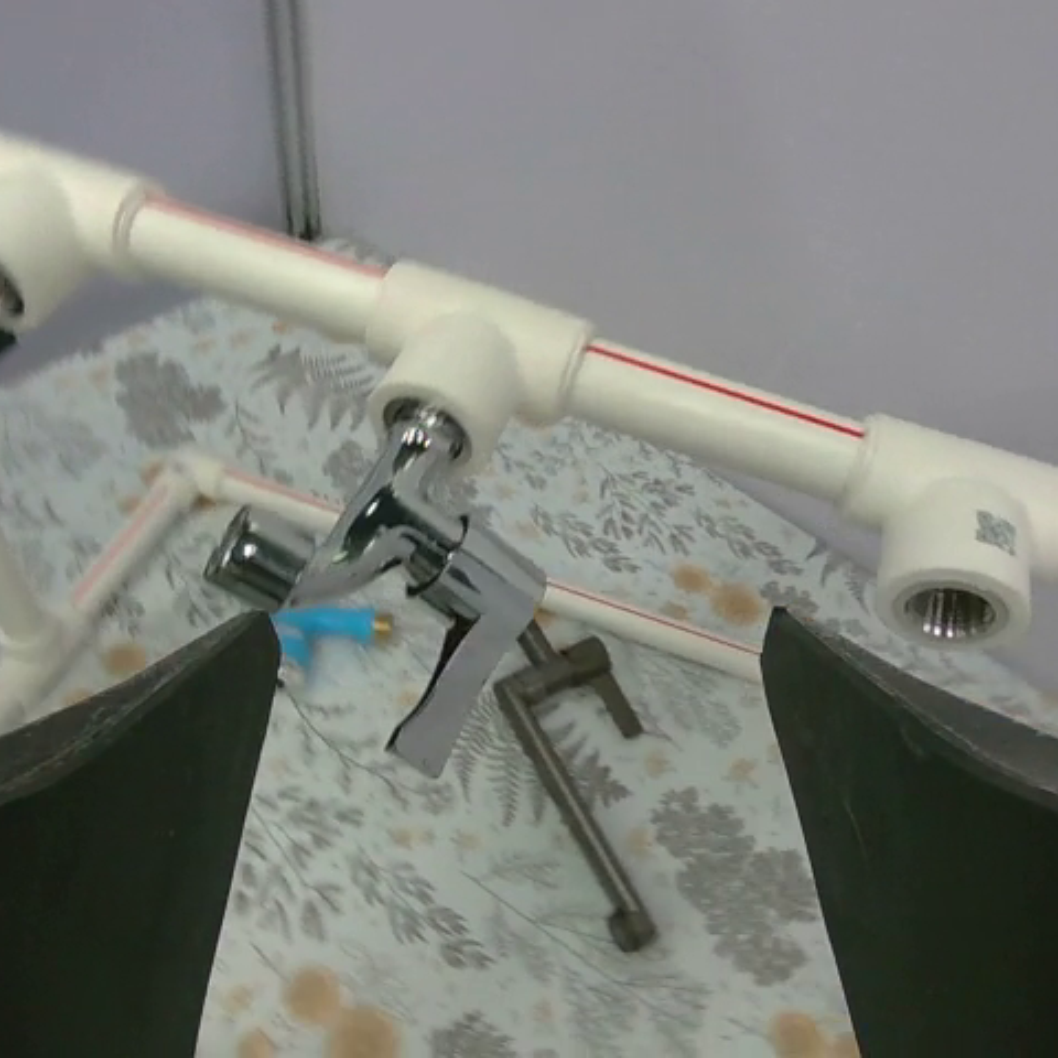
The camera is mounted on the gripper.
Operator: If you sort the white tee fitting near (970, 516) and the white pipe near (737, 428) by negative x ascending, which is at index 0, the white pipe near (737, 428) or the white tee fitting near (970, 516)? Format: JSON
Robot: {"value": "the white tee fitting"}
Operator: Exchanging the white pipe near (737, 428) with the shiny silver faucet near (468, 574), does the white pipe near (737, 428) travel toward the image's left or right side? Format: JSON
Robot: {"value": "left"}
Operator: To push the white tee fitting near (970, 516) off the nearer of the photo's left and right edges, which side of it do I poke, left or right? Format: JSON
Robot: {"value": "left"}
